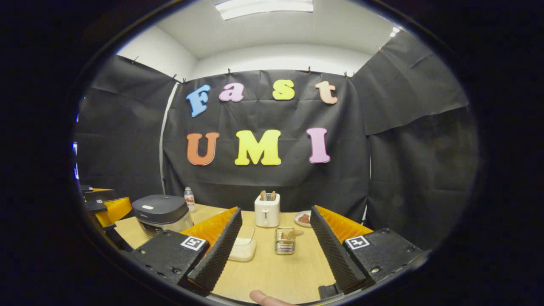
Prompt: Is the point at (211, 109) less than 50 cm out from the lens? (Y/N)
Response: N.

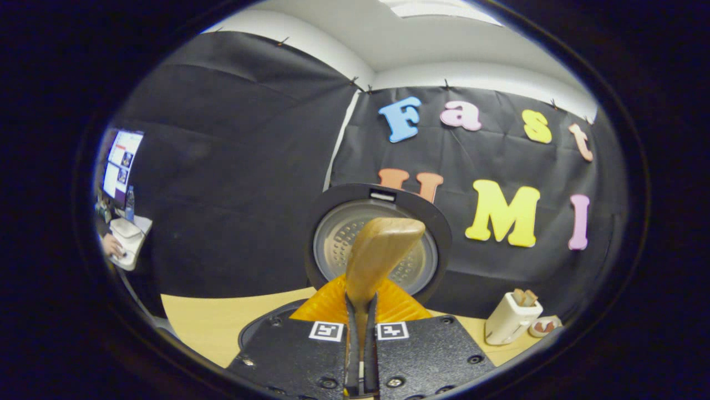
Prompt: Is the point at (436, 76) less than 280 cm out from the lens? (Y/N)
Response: Y.

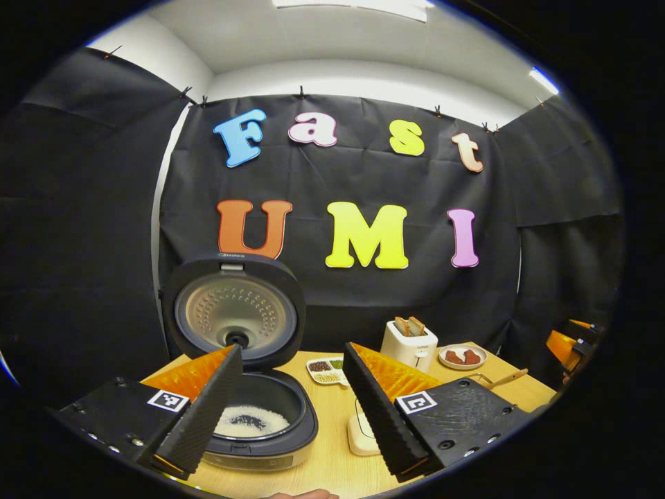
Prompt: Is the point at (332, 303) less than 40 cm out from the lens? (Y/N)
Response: N.

